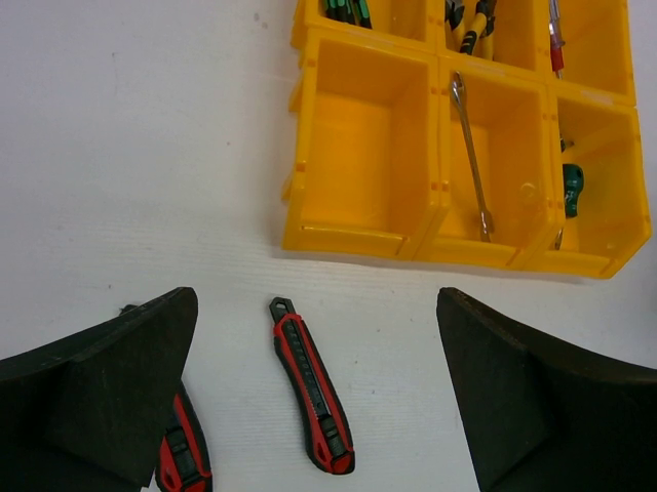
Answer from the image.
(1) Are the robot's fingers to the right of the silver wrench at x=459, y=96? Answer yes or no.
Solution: no
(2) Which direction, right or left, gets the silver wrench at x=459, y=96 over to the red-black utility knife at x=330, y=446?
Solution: left
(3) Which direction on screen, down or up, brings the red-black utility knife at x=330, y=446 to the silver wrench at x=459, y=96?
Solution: up
